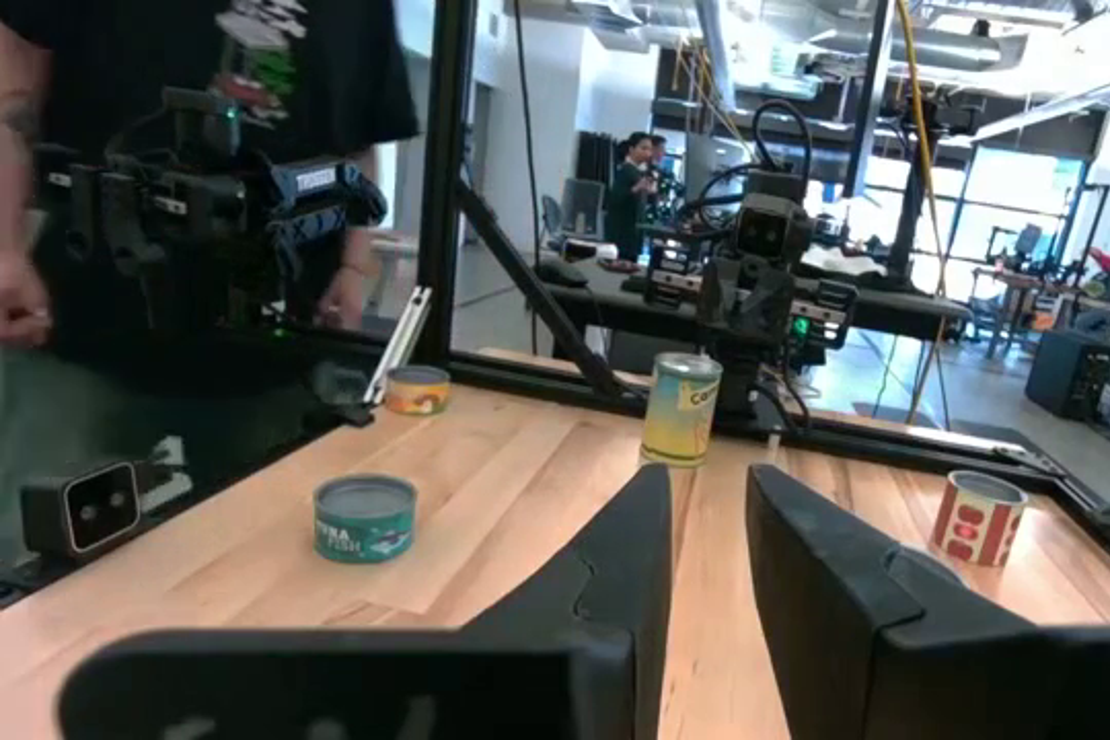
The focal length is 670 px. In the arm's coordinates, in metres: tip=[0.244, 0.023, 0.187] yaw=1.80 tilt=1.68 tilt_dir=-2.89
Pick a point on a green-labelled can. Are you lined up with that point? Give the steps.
Green-labelled can: pixel (362, 502)
Going straight down, the gripper lands: below the image
Offset right in the image ≈ -0.175 m
Offset up in the image ≈ 0.303 m
Image right, in the arm's axes = (cos(yaw), sin(yaw)) = (cos(1.80), sin(1.80)) = (-0.227, 0.974)
Image up, in the arm's axes = (-sin(yaw), cos(yaw)) = (-0.974, -0.227)
Move = offset right · image right + offset up · image up = -0.175 · (-0.227, 0.974) + 0.303 · (-0.974, -0.227) = (-0.255, -0.239) m
Target = tip + move = (0.244, 0.023) + (-0.255, -0.239) = (-0.011, -0.216) m
Length of the move = √((-0.255)² + (-0.239)²) = 0.349 m
Lined up (within 0.02 m)? 0.349 ≥ 0.02, so no
